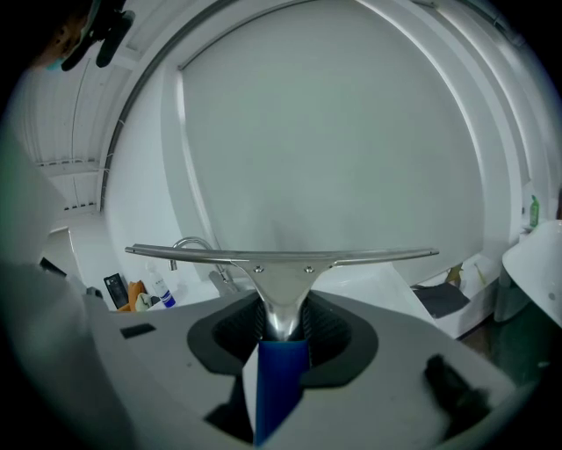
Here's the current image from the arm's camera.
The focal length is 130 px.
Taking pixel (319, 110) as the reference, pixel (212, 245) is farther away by 293 mm.
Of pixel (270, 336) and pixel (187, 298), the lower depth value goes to pixel (270, 336).
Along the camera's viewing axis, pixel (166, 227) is 621 mm out.
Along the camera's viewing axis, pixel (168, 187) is 556 mm out.
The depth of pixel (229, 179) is 644 mm.
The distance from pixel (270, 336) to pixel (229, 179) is 701 mm.
